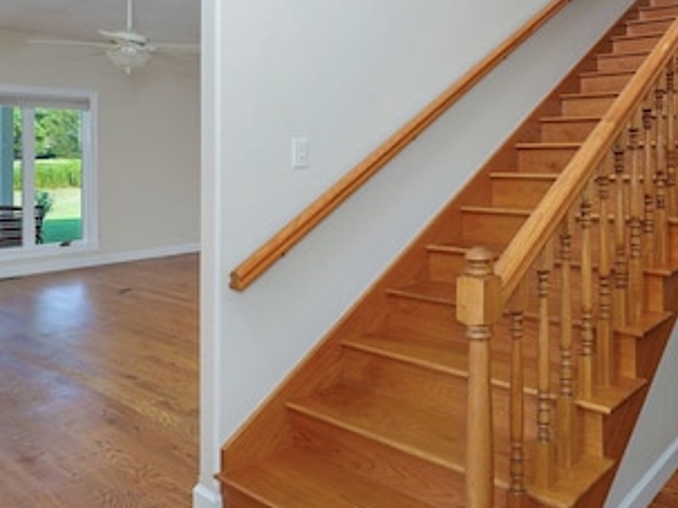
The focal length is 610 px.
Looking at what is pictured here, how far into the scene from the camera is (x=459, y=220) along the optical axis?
3.16 meters

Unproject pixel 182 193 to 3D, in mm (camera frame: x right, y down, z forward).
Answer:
(-1997, -870, 8902)

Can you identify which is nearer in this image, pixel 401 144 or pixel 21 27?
pixel 401 144

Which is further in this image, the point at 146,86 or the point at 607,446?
the point at 146,86

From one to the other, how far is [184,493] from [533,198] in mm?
2013

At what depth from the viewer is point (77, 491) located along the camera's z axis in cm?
282

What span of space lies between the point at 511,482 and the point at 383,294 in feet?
4.12

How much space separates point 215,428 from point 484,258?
1.36 metres

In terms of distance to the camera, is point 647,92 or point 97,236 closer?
point 647,92

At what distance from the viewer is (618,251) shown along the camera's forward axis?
2.00m

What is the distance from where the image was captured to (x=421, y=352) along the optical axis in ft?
8.36

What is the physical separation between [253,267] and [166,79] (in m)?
6.91

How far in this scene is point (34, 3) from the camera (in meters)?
6.11

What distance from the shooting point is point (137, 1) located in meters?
5.94

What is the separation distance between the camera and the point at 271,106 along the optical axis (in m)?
2.35

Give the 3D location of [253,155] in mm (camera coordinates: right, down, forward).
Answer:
(-289, -368, 2330)

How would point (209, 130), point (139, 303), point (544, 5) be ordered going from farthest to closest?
point (139, 303)
point (544, 5)
point (209, 130)

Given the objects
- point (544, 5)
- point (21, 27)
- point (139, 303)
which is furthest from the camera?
point (21, 27)

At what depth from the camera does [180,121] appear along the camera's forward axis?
869 centimetres

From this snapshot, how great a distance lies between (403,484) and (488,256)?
105 cm

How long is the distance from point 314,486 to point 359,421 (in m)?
0.25

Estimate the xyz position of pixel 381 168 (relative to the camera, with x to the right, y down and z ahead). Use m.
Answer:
(0.20, -0.38, 2.73)

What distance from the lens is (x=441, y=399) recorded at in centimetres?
239
